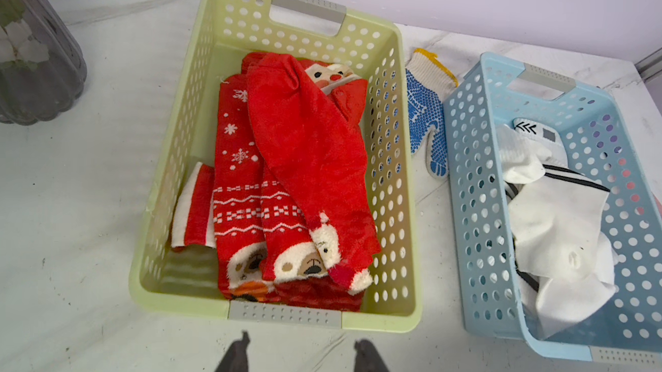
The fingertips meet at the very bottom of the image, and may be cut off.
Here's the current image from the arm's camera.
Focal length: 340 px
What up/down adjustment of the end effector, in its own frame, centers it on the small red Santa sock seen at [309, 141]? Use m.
Down by 0.033m.
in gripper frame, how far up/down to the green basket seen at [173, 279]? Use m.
Down by 0.128m.
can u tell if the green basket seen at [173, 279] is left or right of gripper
Left.
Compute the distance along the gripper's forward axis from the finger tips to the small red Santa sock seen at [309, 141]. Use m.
0.221m.
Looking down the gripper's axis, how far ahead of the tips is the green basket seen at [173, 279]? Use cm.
16.0cm.
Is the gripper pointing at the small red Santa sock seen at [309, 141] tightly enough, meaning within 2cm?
No.
